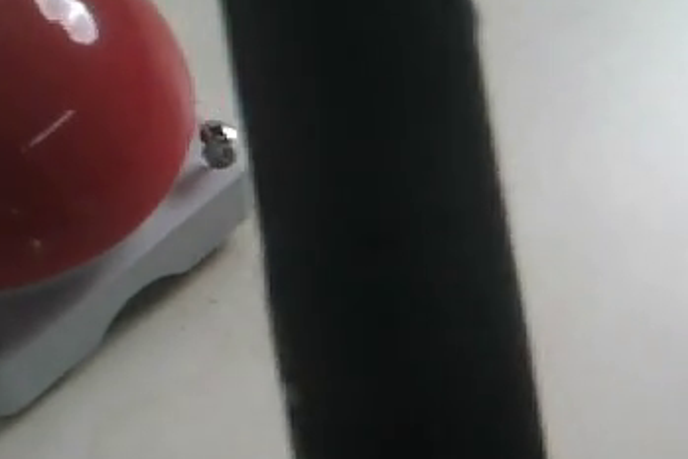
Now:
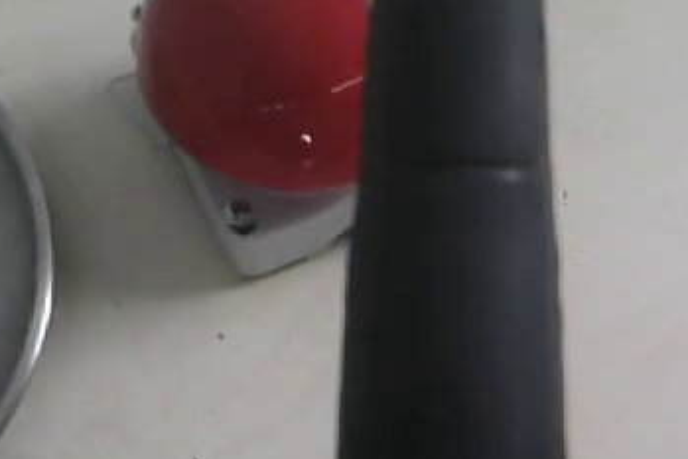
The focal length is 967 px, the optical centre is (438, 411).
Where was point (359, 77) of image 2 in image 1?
[68, 113]
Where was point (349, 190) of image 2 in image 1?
[106, 261]
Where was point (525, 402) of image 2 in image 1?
moved
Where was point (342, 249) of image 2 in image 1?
[119, 343]
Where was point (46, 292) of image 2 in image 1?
out of view
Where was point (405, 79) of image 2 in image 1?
moved
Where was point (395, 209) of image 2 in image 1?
moved
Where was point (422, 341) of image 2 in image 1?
moved
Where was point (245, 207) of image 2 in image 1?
out of view
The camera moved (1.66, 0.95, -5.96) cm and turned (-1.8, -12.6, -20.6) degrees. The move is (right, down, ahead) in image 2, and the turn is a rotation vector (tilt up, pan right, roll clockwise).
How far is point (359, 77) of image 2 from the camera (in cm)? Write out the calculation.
Match in image 1: (68, 113)
Lens distortion: small
Corrected for the turn = (68, 113) rotated by (1.8, 12.6, 20.6) degrees = (416, 23)
Parallax in x = 416 − 359 = 57 px
Pixels from centre = 416 − 438 = -22 px
Depth = (focal length × move right − pixels from centre × move ahead) / parallax = (967 × 1.66 − (-22) × (-5.96)) / 57 = (1605.22 − 131.12) / 57 = 1474.1 / 57 = 25.9 cm
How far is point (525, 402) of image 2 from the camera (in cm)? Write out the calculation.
Match in image 1: it moved, so can't triangulate
Depth ≈ 7.7 cm
